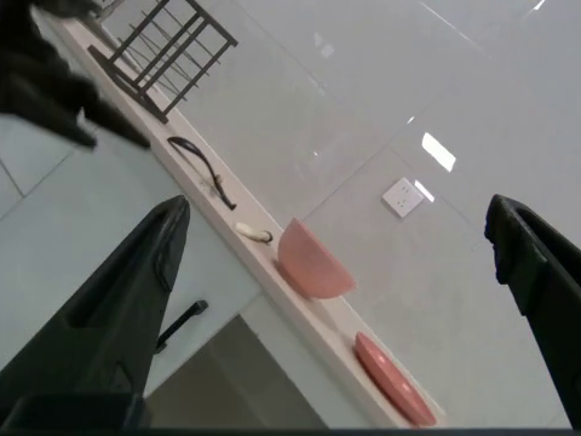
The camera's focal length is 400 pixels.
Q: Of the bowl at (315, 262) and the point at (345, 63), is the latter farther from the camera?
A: Yes
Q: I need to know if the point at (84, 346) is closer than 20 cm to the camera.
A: Yes
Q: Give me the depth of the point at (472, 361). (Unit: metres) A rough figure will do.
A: Roughly 0.98 m
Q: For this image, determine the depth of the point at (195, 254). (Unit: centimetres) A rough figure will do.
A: Roughly 57 cm
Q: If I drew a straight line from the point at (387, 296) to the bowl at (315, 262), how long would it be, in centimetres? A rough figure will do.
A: Roughly 57 cm
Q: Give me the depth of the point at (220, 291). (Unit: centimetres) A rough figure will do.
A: Roughly 55 cm
